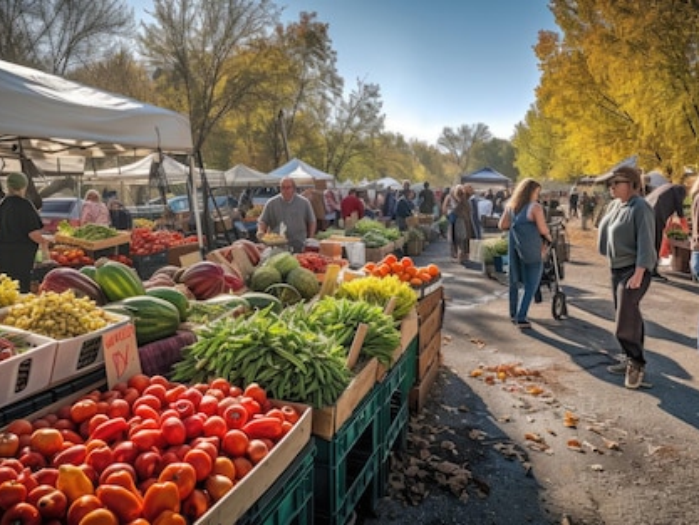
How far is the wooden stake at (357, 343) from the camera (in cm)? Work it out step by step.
Opposite edges: (365, 323), (348, 369)
Real span ~ 29.3 cm
Span in the image = sqrt((365 - 348)**2 + (369 - 323)**2) = 49 px
Focal length ~ 550 px
Distance from the camera = focal length * real span / span in the image = 550 * 29.3 / 49 = 328.9 cm
